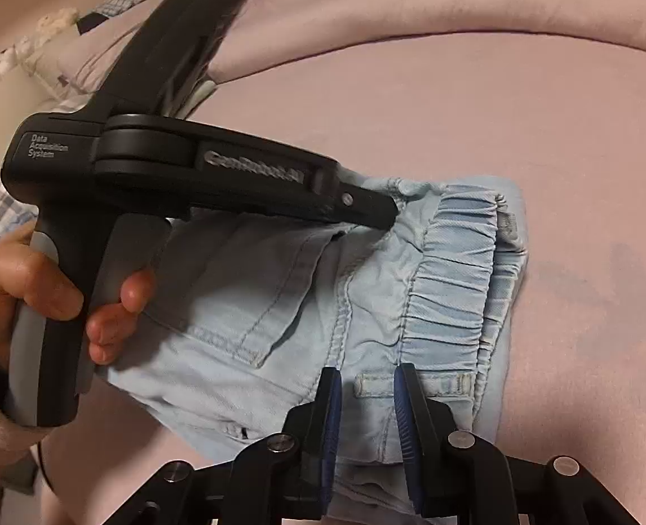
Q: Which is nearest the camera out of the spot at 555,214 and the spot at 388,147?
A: the spot at 555,214
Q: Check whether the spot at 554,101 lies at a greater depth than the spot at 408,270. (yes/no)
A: yes
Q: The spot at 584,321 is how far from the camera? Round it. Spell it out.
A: eleven centimetres
